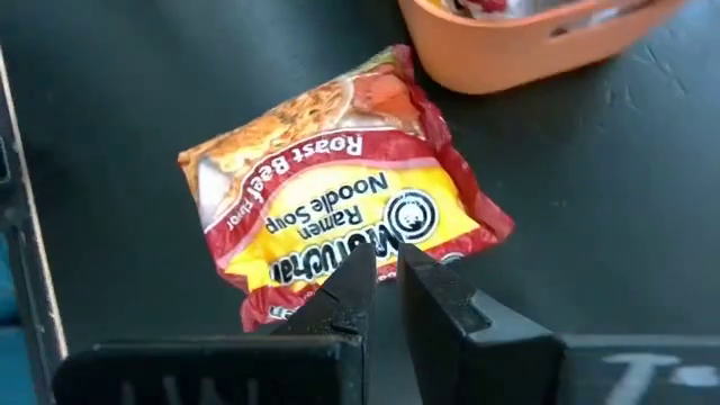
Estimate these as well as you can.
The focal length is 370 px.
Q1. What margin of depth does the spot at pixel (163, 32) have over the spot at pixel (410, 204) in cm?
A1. 9.1

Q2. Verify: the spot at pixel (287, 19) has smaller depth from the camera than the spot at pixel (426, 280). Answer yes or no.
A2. no

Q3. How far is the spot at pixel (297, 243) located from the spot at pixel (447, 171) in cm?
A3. 7.2

